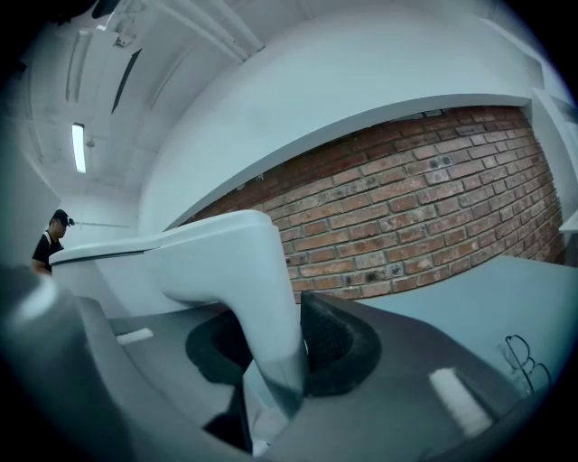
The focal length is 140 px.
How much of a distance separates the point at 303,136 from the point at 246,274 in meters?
0.568

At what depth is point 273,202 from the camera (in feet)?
2.237

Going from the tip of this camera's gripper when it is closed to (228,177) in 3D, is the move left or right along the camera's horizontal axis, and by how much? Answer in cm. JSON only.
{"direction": "left", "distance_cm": 30.3}

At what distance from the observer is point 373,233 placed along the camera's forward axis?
46.7 cm

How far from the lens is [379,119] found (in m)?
0.396

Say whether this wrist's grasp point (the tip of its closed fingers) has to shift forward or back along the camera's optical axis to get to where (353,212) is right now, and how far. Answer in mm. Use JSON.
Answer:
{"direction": "forward", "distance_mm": 400}

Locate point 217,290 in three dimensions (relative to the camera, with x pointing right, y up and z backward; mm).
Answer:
(-36, -33, -62)

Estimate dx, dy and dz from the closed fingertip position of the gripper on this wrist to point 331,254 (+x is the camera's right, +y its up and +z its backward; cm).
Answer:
(19.0, -5.8, -42.9)

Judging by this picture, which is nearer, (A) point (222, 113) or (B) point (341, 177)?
(B) point (341, 177)

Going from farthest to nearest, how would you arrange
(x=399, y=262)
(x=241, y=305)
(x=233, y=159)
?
(x=233, y=159) > (x=399, y=262) > (x=241, y=305)

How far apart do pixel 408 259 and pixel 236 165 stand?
0.863 meters

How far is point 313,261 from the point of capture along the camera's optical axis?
0.569 meters

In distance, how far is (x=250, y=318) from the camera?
0.062 m

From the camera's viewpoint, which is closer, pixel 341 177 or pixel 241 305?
pixel 241 305

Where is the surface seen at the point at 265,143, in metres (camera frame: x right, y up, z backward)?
(-0.100, 0.377, -0.559)

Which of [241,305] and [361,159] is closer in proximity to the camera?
[241,305]

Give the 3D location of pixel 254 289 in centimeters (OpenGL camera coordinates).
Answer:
(-1.6, -3.1, -6.2)

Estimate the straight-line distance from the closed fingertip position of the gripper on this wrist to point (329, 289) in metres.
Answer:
0.504

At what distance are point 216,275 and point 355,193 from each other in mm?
563

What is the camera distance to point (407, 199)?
41.0 cm

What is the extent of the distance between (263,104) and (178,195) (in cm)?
98.8

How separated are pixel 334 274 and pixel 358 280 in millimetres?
96

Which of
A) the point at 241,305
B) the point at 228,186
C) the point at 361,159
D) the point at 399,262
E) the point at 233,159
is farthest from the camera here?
the point at 228,186

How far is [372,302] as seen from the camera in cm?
42.7

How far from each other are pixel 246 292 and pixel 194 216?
1261mm

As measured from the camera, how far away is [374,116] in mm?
386

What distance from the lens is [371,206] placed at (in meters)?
0.475
